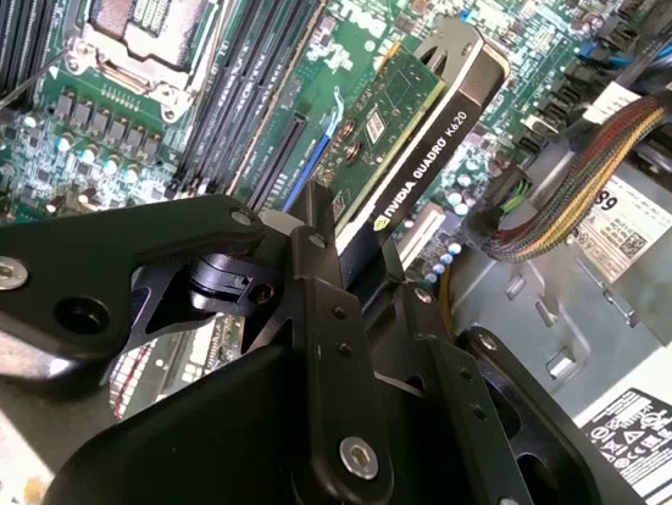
**Estimate depth: pixel (653,504).**
23.4 centimetres.

**Find the distance between pixel (267,188) and the camera.**
29.9 centimetres.

**Find the distance between pixel (89,300) and the camera.**
6.8 centimetres.

**From where this photo was taken, how far away is pixel (415,498)?**
7.1 centimetres.

**Give me the range from the camera to pixel (256,131).**
28.1 centimetres.

**Work out how far pixel (532,142) is from the camera's viewpoint.**
28.3 centimetres.

**Say the depth of pixel (194,118).**
27.6 centimetres.

